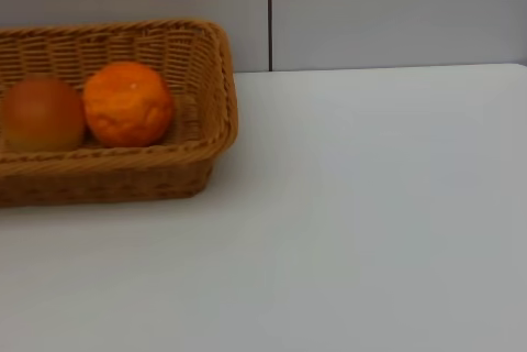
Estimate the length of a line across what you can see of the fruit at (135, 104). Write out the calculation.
True span: about 6.9 cm
Endpoints: (85, 104), (174, 104)
Apparent span = 174 - 85 = 89 px
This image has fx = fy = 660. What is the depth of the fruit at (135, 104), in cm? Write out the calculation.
Depth = focal length * true span / apparent span = 660 * 6.9 / 89 = 51.2 cm
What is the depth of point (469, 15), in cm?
61.7
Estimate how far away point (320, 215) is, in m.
0.520
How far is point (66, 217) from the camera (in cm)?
51.9
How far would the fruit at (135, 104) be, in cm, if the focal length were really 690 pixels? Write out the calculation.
Depth = focal length * true span / apparent span = 690 * 6.9 / 89 = 53.5 cm
